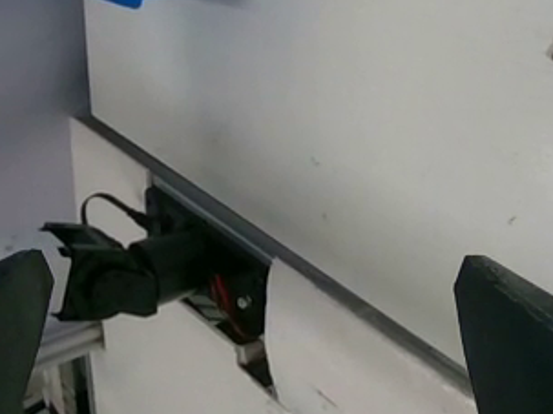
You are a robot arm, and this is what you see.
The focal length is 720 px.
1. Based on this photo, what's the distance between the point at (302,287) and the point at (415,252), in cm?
Just about 12.4 centimeters.
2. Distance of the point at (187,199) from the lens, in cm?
It's roughly 66.5 centimeters from the lens.
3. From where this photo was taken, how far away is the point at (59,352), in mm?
I'd estimate 942 millimeters.
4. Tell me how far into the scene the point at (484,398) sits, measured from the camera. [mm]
Maybe 129 millimeters.
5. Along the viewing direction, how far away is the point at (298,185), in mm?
Around 536 millimeters.
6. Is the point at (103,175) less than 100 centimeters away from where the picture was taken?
yes
